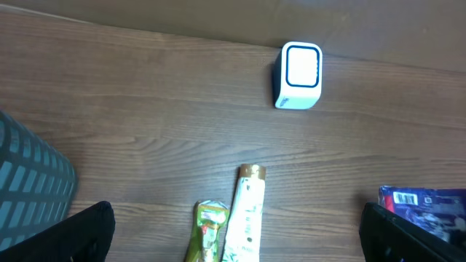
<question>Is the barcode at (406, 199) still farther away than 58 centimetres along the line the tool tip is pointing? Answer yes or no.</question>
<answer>no</answer>
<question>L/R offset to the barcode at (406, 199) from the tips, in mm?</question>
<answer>Roughly 302 millimetres right.</answer>
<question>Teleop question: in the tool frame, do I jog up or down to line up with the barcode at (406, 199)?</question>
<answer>It's down.</answer>
